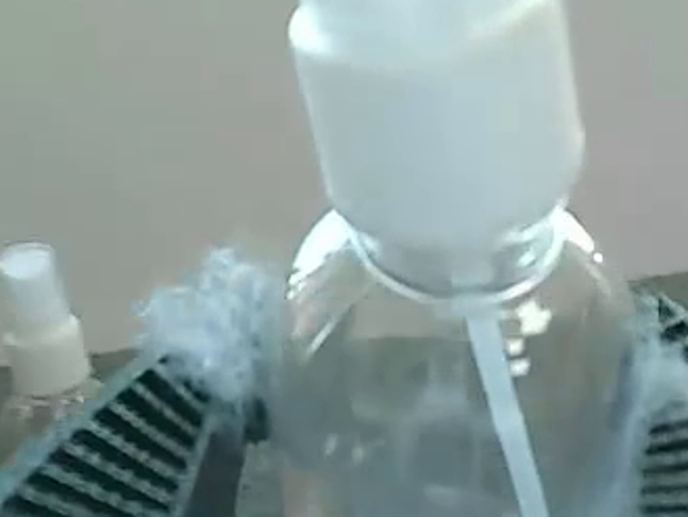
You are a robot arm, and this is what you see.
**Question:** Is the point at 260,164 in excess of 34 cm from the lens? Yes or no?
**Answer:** Yes

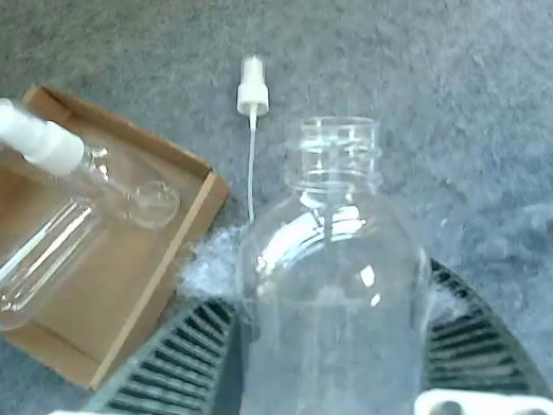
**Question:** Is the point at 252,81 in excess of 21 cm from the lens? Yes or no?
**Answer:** Yes

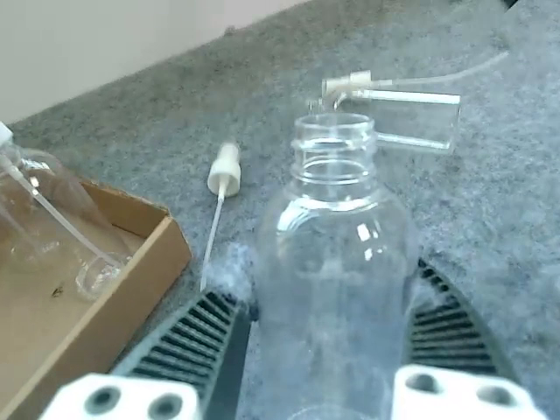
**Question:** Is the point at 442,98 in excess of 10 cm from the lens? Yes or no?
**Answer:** Yes

